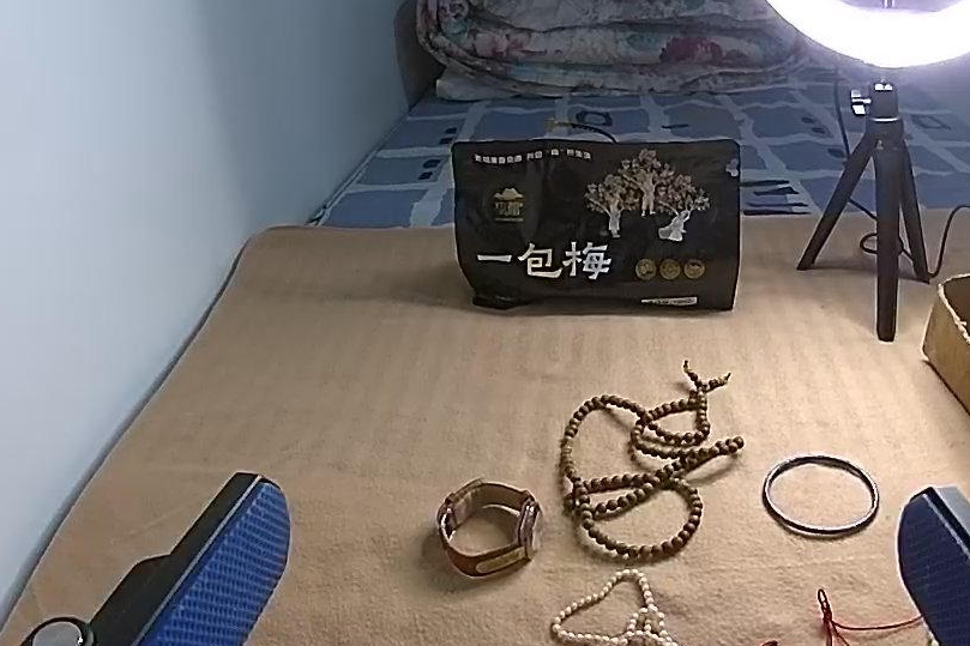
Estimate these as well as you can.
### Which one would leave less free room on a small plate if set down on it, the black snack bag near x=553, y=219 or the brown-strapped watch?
The black snack bag.

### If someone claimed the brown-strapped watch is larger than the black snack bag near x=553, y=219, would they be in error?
Yes.

